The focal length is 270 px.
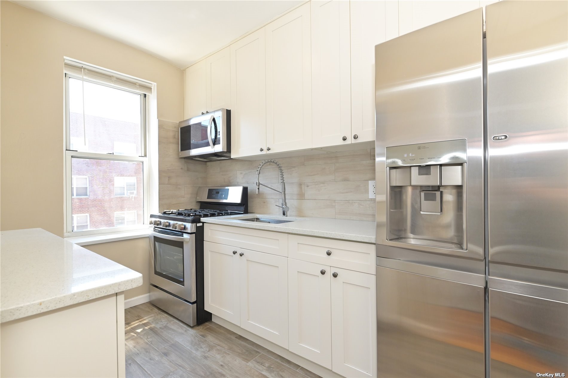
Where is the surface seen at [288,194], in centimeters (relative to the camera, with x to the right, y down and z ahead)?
(4, 5, 256)

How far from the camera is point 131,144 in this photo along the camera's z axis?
9.71ft

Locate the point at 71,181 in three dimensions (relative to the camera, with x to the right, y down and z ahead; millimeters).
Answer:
(-1985, -67, 2492)

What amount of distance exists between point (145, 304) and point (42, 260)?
2.25 metres

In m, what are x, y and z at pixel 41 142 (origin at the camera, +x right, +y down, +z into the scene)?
(-2.04, -0.39, 2.24)

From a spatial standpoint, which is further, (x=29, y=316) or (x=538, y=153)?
(x=538, y=153)

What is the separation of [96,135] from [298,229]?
234 cm

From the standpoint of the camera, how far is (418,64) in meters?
1.24

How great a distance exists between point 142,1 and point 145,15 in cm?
18

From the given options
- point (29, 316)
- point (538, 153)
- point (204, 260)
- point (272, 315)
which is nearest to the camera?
point (29, 316)

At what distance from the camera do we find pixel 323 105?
6.39 feet

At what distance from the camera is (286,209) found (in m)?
2.49

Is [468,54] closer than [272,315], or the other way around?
[468,54]

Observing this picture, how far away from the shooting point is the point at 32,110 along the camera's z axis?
7.21 ft

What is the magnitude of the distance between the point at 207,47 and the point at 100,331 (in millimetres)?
2781

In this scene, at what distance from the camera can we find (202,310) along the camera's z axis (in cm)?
238

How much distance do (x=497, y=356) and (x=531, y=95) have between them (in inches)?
39.6

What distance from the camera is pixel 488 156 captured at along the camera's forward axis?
1.06 m

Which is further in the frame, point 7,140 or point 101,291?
point 7,140

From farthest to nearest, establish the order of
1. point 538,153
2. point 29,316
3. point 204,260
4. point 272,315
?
point 204,260 → point 272,315 → point 538,153 → point 29,316

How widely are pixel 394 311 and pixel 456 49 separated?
4.01 feet

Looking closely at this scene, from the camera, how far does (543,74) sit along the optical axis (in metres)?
0.97

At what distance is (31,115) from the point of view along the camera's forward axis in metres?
2.19
